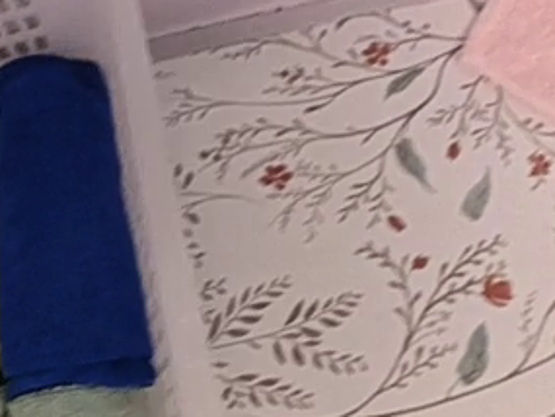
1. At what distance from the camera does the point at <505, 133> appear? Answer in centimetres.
~34.6 cm
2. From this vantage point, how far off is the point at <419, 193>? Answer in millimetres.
~337 mm
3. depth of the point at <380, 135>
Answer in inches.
~13.7 in
